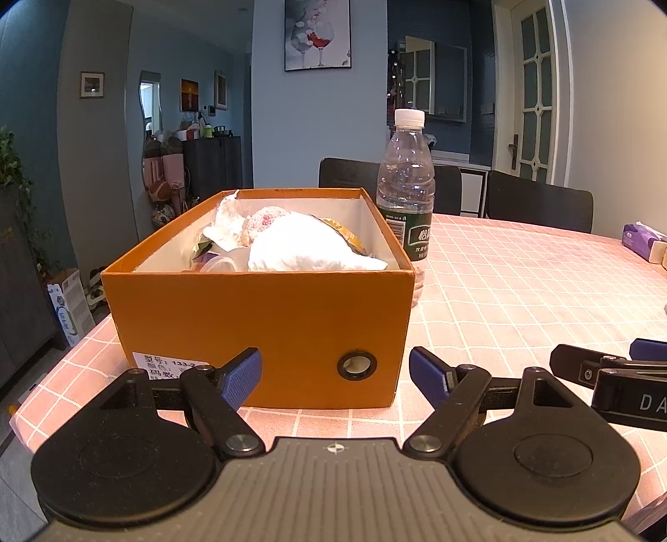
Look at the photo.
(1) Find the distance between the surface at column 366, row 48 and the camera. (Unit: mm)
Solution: About 1600 mm.
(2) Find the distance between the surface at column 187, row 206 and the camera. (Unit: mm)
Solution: About 2628 mm.
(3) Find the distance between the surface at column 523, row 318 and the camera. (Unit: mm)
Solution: About 341 mm.
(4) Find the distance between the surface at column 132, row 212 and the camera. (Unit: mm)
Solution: About 2140 mm.
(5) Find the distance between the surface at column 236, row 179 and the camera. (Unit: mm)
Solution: About 3478 mm.
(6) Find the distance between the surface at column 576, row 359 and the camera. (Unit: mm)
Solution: About 124 mm.
